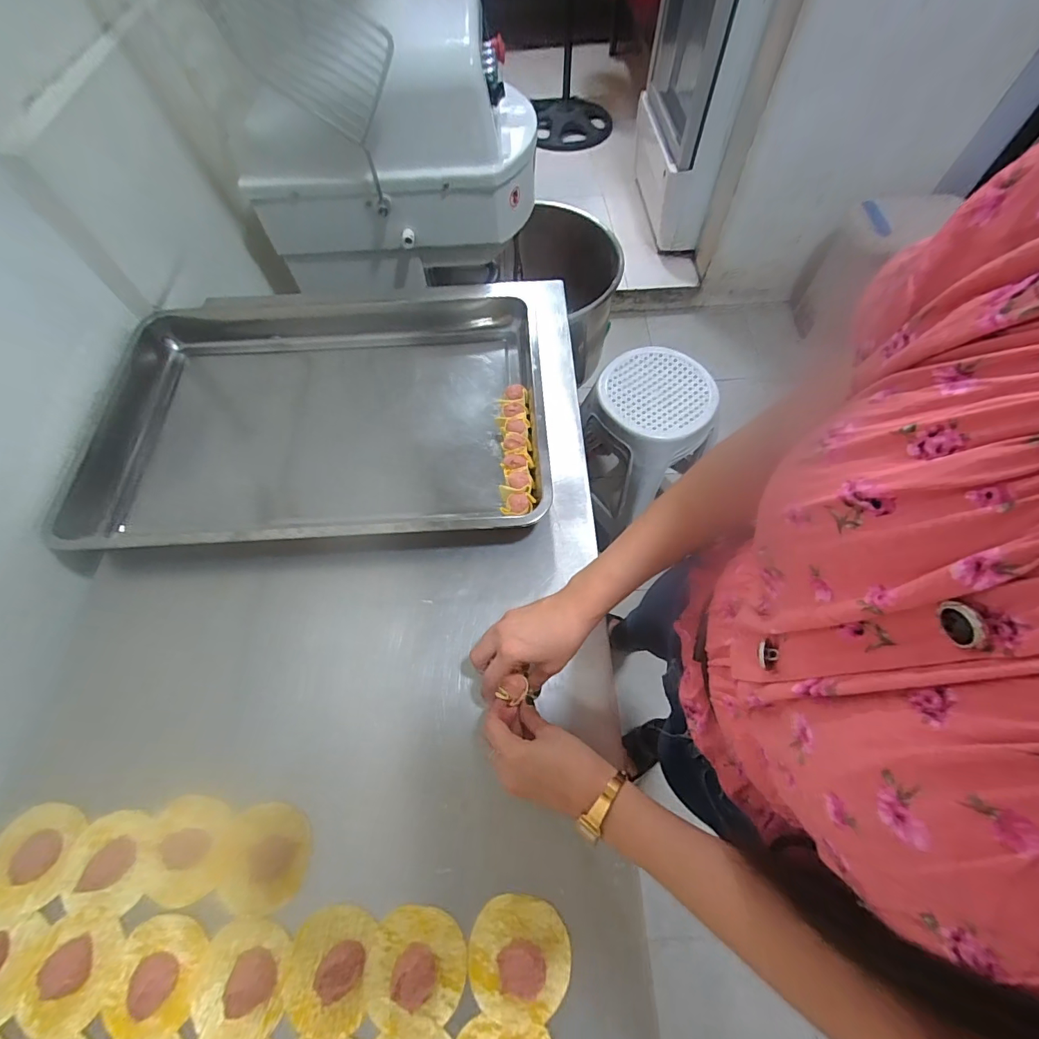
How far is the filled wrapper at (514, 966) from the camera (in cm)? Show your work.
Opposite edges: (521, 894), (521, 1038)
Actual size ≈ 11.8 cm
Apparent size = 1038 - 894 = 144 px
Focal length ≈ 440 px
Distance from the camera = focal length · actual size / apparent size = 440 · 11.8 / 144 = 36.1 cm
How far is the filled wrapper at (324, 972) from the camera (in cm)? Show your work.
Opposite edges: (338, 905), (318, 1038)
Actual size ≈ 11.1 cm
Apparent size = √((338 - 318)² + (1038 - 905)²) = 134 px
Distance from the camera = focal length · actual size / apparent size = 440 · 11.1 / 134 = 36.4 cm
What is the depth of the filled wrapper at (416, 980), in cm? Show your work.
Opposite edges: (416, 905), (416, 1038)
Actual size ≈ 11.0 cm
Apparent size = 1038 - 905 = 133 px
Distance from the camera = focal length · actual size / apparent size = 440 · 11.0 / 133 = 36.4 cm
